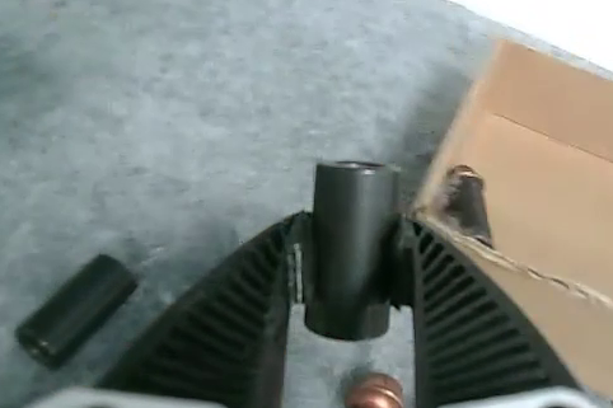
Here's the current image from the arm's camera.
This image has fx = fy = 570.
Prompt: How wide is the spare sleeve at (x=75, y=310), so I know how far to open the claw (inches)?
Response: 0.7 inches

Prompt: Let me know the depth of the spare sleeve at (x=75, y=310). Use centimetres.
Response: 18.7 centimetres

